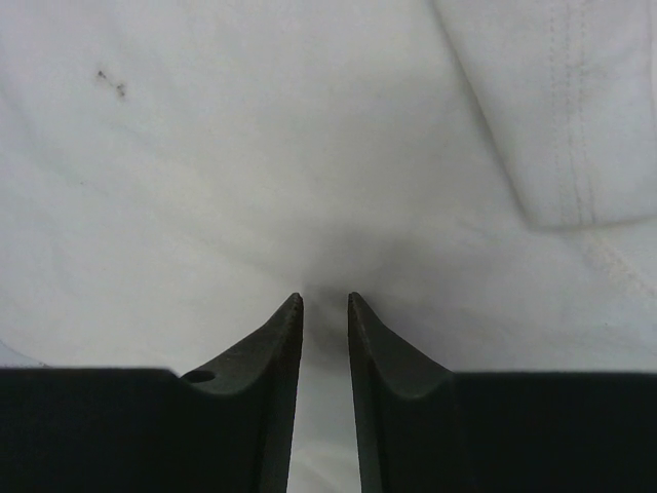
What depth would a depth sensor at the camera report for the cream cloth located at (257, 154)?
roughly 146 mm
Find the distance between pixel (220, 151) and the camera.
roughly 151 mm
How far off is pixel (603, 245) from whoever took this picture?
roughly 118 mm
